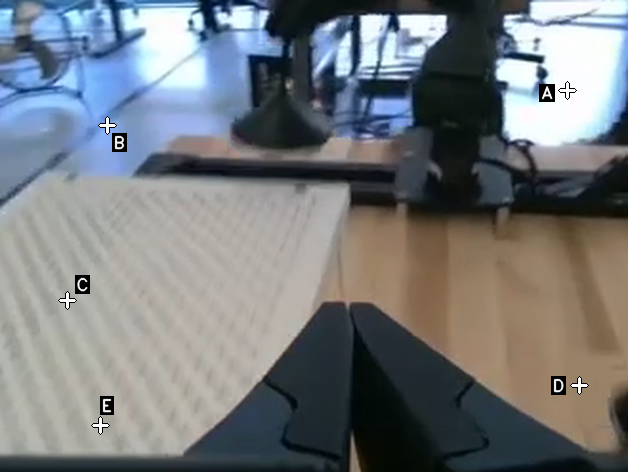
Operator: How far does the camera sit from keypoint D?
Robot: Around 47.3 centimetres
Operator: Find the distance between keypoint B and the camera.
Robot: Around 332.2 centimetres
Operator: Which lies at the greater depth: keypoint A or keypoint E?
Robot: Keypoint A
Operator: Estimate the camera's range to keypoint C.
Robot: Around 33.4 centimetres
